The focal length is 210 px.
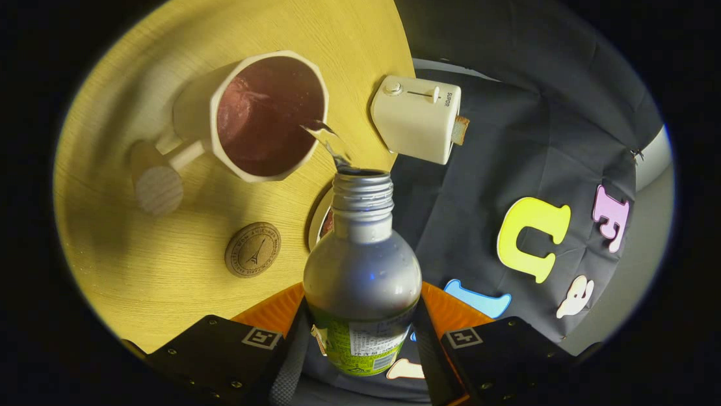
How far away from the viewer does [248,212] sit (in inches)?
9.32

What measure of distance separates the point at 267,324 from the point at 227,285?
0.675ft

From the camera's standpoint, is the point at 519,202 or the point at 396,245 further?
the point at 519,202

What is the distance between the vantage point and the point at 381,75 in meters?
0.384

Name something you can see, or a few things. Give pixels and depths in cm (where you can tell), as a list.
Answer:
- round cork coaster [252,249]: 25.6 cm
- thin clear stream [324,142]
- silver bottle [361,269]: 8.9 cm
- cup [263,116]
- round wooden knob [157,184]
- small cream toaster [418,119]: 34.1 cm

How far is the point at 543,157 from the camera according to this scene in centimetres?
57.7

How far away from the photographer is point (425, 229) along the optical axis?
26.41 inches

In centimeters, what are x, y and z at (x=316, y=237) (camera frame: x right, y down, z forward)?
(-7.5, 6.7, 35.3)

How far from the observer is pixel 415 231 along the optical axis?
67.8cm

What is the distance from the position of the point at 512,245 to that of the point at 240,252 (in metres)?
0.753

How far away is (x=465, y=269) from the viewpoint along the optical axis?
613mm

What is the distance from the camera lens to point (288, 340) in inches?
2.85

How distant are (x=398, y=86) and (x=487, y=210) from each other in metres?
0.535

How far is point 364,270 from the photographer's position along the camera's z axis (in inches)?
3.48

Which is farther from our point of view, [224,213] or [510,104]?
[510,104]

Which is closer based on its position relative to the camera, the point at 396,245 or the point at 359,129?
the point at 396,245

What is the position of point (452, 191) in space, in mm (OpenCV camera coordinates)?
(309, -43, 667)

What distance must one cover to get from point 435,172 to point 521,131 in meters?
0.433
